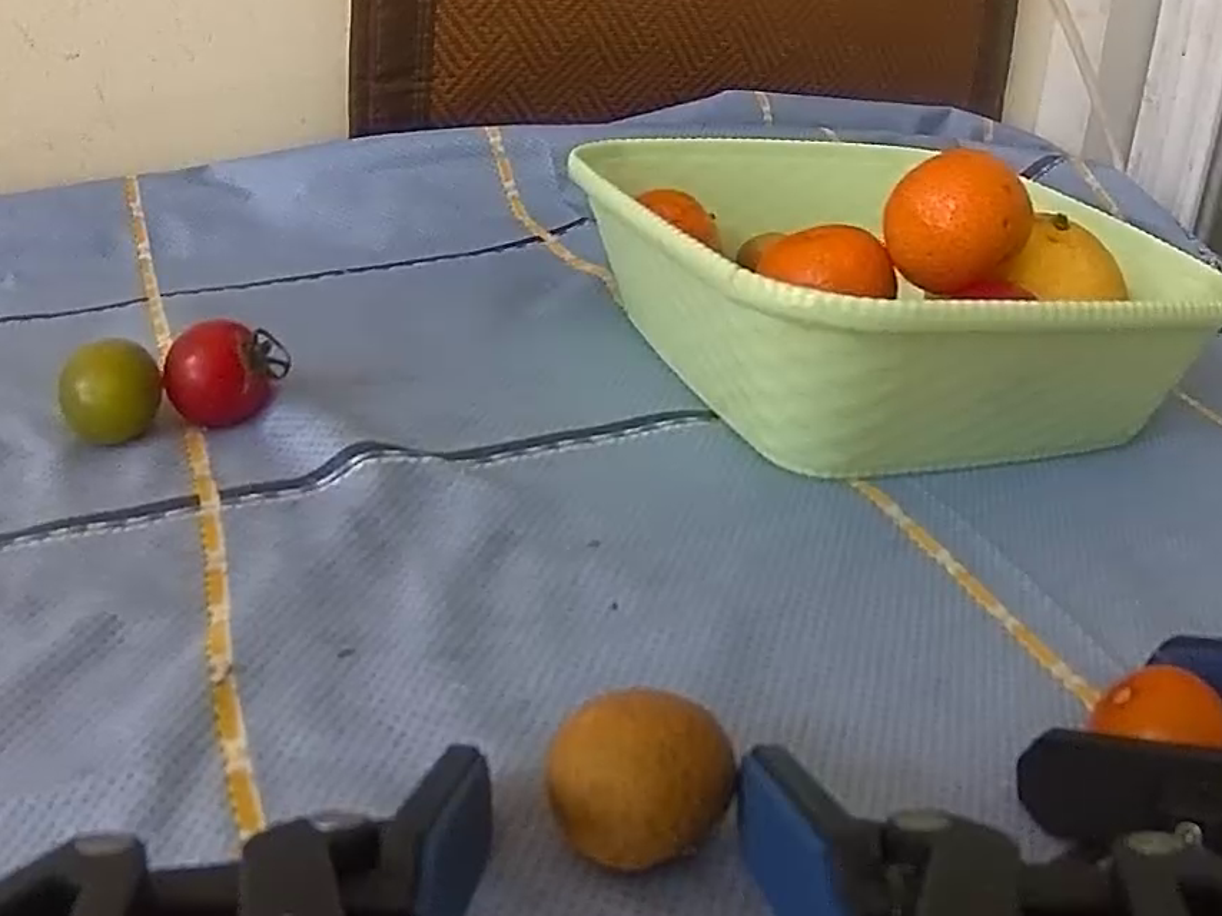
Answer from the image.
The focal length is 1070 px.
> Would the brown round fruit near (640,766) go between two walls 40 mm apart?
Yep.
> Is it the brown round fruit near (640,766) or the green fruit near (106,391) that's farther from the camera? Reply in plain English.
Looks like the green fruit.
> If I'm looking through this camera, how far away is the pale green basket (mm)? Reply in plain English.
It's about 240 mm away.
